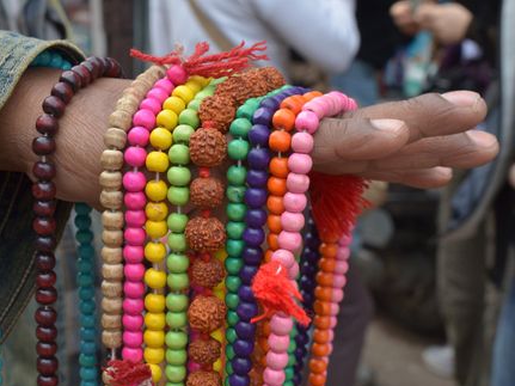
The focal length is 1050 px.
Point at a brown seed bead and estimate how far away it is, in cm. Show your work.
Location: (206, 234)
Opposite edges: (185, 231), (225, 238)
Size in the image = √((225 - 185)² + (238 - 231)²) = 41 px
Actual size ≈ 1.6 cm
Distance = focal length · actual size / size in the image = 1050 · 1.6 / 41 = 41.0 cm
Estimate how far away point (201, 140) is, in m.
0.404
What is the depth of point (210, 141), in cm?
40.3
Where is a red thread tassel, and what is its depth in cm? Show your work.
Location: (209, 61)
Opposite edges: (129, 54), (267, 57)
Size in the image = √((267 - 129)² + (57 - 54)²) = 138 px
Actual size ≈ 5.7 cm
Distance = focal length · actual size / size in the image = 1050 · 5.7 / 138 = 43.4 cm
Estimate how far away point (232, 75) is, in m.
0.433
